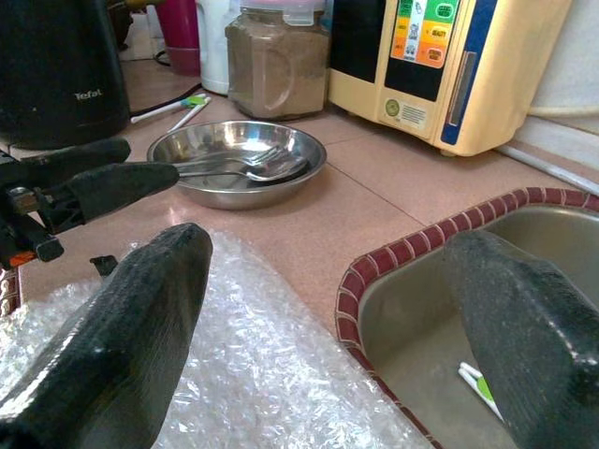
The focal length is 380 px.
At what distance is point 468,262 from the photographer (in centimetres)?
8.8

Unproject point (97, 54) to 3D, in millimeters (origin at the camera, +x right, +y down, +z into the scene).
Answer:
(-213, -174, 390)

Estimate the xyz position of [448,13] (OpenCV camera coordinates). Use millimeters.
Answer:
(140, -193, 347)

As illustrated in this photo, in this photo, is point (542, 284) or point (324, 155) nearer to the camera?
point (542, 284)

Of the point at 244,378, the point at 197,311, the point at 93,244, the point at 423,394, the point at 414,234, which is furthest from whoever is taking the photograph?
the point at 423,394

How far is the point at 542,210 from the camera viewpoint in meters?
0.37

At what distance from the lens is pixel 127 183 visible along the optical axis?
0.749 ft

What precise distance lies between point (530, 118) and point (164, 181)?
1.474 feet

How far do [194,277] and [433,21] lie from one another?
375 millimetres

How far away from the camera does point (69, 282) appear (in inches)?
9.47

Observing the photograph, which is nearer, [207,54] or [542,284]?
[542,284]

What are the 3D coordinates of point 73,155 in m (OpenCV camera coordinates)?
(-0.151, -0.042, 0.246)

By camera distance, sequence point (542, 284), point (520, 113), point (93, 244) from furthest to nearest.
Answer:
point (520, 113), point (93, 244), point (542, 284)

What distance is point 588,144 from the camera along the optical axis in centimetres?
42.5

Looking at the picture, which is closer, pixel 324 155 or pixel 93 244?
pixel 93 244

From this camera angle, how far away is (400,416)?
14.1cm

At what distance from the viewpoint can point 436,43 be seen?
365 mm

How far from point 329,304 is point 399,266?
77 mm

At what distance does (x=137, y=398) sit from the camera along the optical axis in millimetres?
61

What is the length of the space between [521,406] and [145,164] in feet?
0.77

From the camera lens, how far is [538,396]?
0.06 metres

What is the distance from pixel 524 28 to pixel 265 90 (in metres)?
0.28

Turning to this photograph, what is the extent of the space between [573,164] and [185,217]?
1.439 ft
